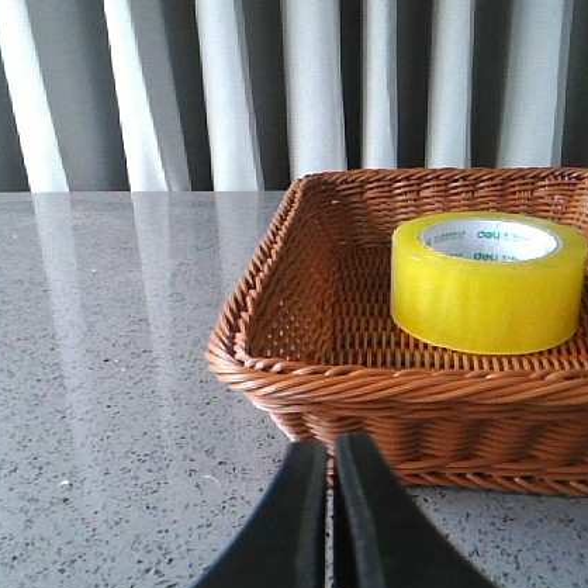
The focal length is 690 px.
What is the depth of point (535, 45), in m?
0.706
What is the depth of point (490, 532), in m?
0.270
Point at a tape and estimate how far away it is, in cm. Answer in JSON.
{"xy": [487, 282], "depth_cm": 36.4}
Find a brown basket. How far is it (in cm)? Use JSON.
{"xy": [439, 401], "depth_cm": 24.3}
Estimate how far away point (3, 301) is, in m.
0.500
